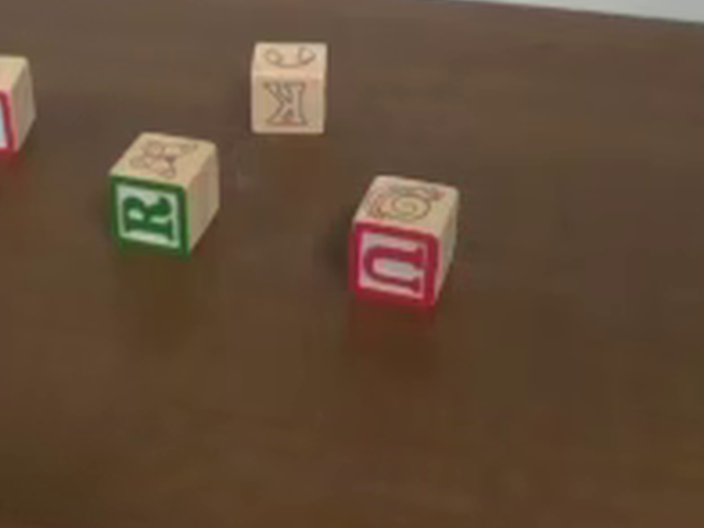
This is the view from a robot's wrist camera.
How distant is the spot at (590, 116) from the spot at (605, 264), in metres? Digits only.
0.114
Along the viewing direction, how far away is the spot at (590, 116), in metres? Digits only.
0.518
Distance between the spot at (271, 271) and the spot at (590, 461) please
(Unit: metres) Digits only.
0.132
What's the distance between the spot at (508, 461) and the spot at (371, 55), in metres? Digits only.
0.268
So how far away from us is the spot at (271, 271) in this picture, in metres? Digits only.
0.417
